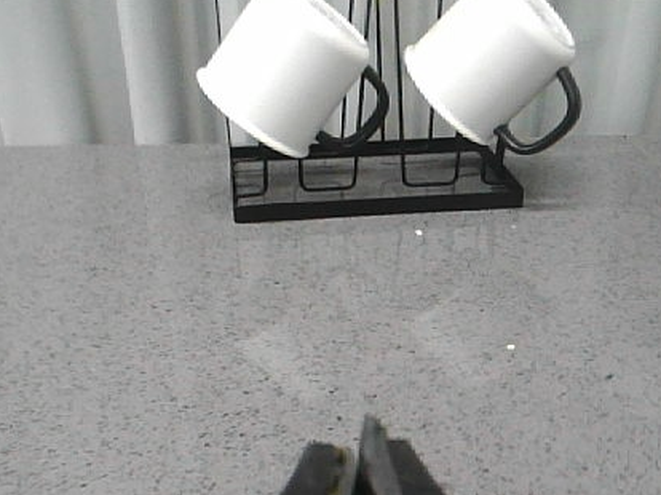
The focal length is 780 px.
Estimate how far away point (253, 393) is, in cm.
40.5
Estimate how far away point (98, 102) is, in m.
0.725
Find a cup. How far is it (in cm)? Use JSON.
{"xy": [289, 59], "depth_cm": 49.4}
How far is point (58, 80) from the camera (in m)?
0.697
